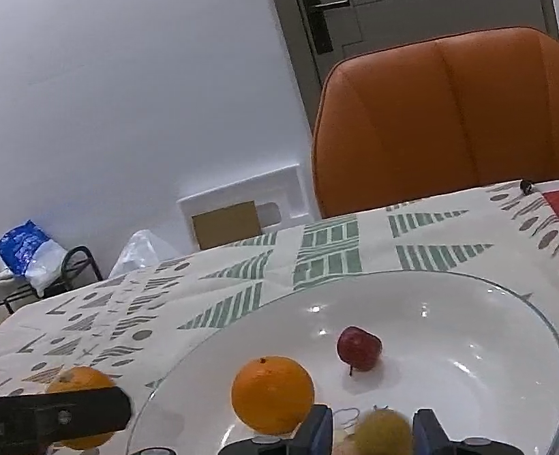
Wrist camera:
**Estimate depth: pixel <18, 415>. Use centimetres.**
13.3

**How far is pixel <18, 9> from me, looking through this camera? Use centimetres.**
173.5

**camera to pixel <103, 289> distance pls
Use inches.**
23.4

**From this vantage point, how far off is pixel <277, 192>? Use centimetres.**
181.4

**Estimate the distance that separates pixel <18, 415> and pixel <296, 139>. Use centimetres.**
167.3

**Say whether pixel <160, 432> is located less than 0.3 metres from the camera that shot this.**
yes

